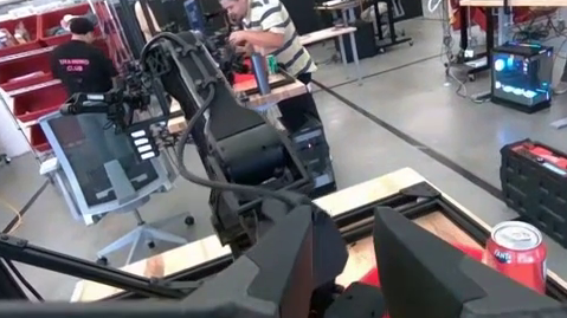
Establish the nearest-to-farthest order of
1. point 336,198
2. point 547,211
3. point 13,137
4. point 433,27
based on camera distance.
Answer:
point 336,198
point 547,211
point 13,137
point 433,27

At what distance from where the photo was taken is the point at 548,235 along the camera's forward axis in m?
1.849

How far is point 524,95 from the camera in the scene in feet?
10.400

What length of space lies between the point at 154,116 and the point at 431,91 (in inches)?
121.68

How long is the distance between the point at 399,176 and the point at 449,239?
0.239 m

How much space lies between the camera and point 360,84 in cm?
502.6

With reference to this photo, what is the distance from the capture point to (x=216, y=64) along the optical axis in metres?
0.457

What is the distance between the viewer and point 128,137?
2217 mm

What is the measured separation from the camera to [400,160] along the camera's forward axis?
9.665 ft

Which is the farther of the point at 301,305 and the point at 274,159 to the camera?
the point at 274,159

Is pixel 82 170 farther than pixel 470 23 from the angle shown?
No

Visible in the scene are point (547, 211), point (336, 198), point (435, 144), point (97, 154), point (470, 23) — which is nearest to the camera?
point (336, 198)

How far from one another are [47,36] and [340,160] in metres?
3.371

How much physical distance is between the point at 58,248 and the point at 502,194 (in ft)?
10.128

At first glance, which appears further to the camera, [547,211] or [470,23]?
[470,23]

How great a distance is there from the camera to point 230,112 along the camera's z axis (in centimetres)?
39.8

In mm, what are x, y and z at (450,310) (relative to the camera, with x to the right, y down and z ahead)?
(27, 25, 61)

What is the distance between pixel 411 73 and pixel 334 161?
2364 mm

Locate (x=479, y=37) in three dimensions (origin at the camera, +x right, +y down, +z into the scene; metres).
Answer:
(2.331, -1.448, 4.368)

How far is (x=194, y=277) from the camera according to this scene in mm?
714

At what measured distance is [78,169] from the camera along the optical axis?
2237 mm

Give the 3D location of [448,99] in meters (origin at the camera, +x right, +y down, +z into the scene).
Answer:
(1.689, -0.609, 3.815)

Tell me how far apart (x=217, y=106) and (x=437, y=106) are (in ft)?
12.106
